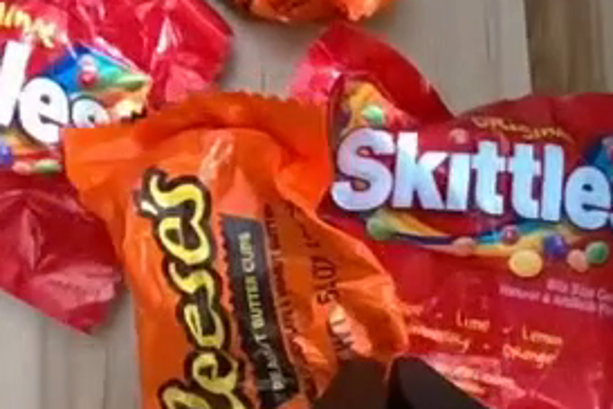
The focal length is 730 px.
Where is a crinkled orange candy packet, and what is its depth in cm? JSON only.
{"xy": [268, 304], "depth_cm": 11.7}
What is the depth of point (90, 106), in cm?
12.7
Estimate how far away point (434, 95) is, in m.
0.14
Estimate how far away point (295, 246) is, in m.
0.12
